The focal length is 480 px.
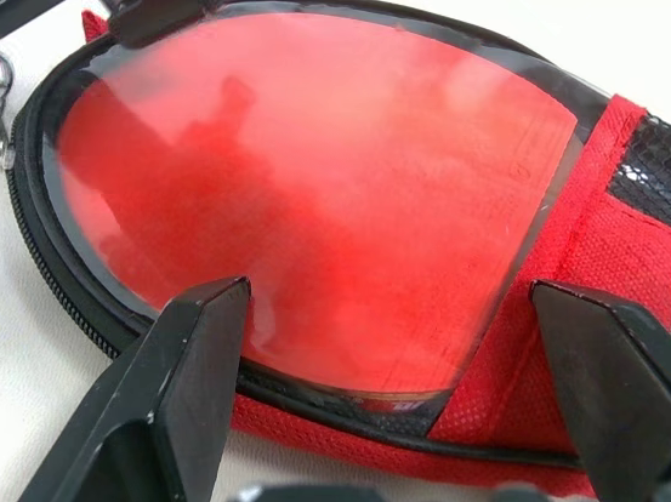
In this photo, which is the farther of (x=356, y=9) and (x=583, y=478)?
(x=356, y=9)

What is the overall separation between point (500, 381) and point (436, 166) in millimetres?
64

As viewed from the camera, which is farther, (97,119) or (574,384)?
(97,119)

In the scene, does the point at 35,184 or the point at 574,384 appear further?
the point at 35,184

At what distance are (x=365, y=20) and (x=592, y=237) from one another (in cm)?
12.2

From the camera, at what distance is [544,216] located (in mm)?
120

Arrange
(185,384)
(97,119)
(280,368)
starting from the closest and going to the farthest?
(185,384) < (280,368) < (97,119)

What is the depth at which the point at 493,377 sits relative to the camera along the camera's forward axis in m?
0.095

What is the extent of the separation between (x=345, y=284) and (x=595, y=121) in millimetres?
94

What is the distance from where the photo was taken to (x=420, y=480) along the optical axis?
0.304ft

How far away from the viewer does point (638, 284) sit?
10.3cm

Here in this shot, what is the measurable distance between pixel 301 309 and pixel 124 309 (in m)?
0.038

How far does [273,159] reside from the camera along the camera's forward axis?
0.441 feet

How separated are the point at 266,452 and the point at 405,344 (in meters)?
0.036

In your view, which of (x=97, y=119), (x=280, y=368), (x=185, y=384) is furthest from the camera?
(x=97, y=119)

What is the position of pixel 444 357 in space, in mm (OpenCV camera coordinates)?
(23, 22, 100)

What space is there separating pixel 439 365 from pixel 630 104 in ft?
0.342

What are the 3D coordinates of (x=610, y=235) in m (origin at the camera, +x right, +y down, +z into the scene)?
(0.066, -0.004, 0.111)

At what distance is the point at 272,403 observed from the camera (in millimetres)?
92

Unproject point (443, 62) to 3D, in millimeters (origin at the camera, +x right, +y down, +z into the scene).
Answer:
(38, -67, 167)

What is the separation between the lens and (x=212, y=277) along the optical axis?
111mm

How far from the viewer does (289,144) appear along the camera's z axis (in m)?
0.138

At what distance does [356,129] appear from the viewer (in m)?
0.143
